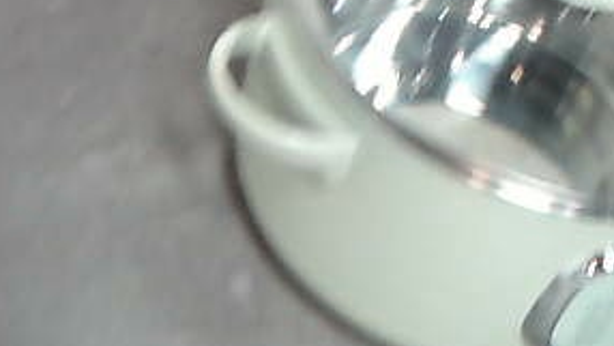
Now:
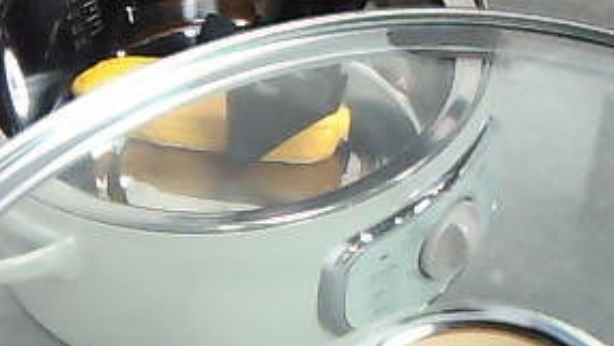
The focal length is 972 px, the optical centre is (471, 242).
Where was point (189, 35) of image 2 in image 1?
[480, 19]
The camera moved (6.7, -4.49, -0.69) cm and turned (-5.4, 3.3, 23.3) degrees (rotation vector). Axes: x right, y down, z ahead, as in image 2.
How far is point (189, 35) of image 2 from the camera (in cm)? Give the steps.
Match in image 1: (480, 19)
Lens distortion: small
Corrected for the turn = (480, 19) rotated by (5.4, -3.3, -23.3) degrees = (315, -52)
Parallax in x = 315 − 189 = 126 px
Pixels from centre = 315 − 471 = -156 px
Depth = (focal length × move right − pixels from centre × move ahead) ÷ parallax = (972 × 6.7 − (-156) × (-0.69)) ÷ 126 = (6512.4 − 107.64) ÷ 126 = 6404.76 ÷ 126 = 50.8 cm
